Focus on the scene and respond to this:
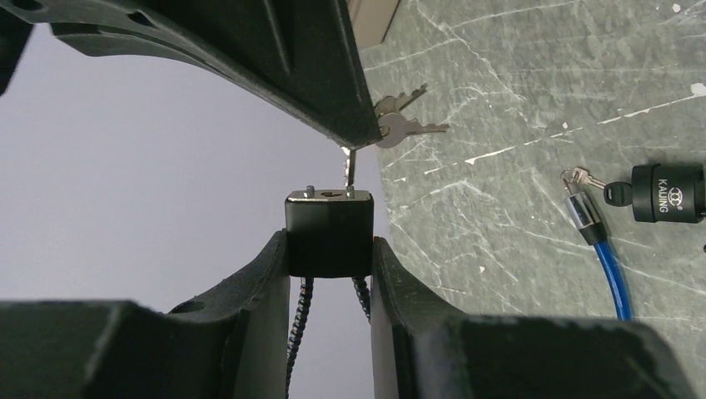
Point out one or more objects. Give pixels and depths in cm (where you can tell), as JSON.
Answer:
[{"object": "key", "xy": [350, 173]}, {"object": "small black padlock", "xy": [666, 191], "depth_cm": 33.2}, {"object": "blue cable", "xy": [614, 283]}, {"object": "black lock", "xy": [329, 237], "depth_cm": 13.5}]

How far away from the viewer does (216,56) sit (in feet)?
0.37

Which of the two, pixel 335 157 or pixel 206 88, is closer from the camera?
pixel 206 88

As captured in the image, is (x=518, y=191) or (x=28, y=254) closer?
(x=518, y=191)

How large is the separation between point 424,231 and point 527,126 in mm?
299

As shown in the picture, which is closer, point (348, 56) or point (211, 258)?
point (348, 56)

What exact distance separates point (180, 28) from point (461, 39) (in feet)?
1.81

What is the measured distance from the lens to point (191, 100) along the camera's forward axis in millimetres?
687

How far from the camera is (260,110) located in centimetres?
74.1

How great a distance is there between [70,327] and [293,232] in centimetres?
10.2

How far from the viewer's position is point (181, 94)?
68.0 centimetres

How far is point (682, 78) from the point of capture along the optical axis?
333 millimetres

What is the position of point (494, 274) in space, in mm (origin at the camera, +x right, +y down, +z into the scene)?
(225, 116, 568)

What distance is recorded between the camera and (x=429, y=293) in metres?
0.09

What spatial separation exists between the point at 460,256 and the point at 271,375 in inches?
22.66

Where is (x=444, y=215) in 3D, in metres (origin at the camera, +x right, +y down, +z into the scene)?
(0.169, 0.026, 0.660)

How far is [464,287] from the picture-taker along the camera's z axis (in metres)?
0.64

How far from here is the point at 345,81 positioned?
4.80 inches
